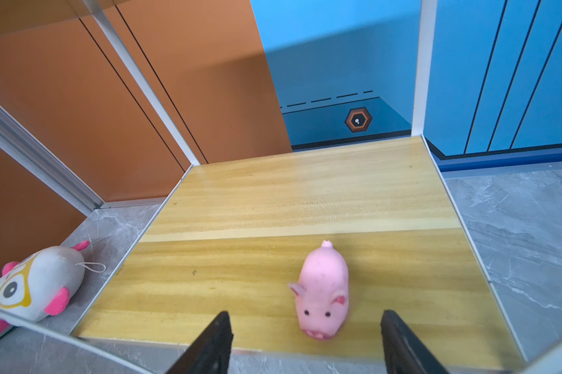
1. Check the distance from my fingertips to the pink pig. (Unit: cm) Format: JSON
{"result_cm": 2.8}
